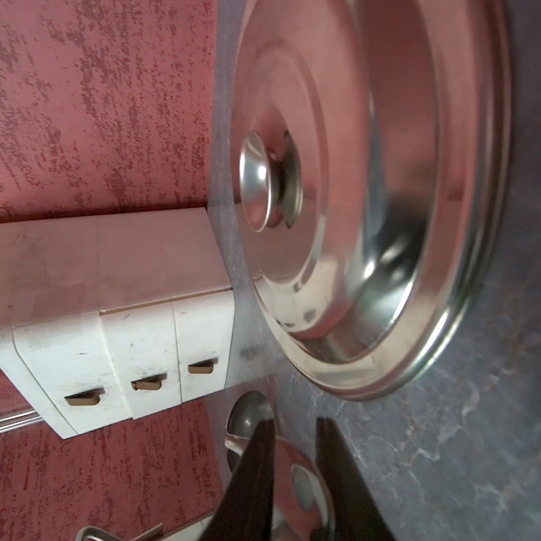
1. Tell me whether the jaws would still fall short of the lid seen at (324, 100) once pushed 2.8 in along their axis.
Yes.
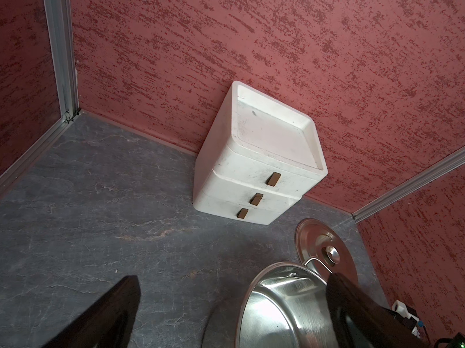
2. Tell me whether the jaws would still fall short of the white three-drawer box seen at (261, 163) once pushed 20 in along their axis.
No.
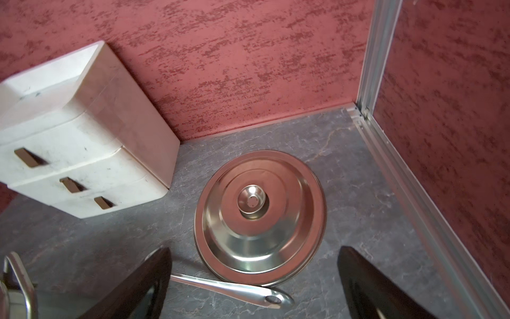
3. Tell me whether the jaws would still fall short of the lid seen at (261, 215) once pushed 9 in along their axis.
No.
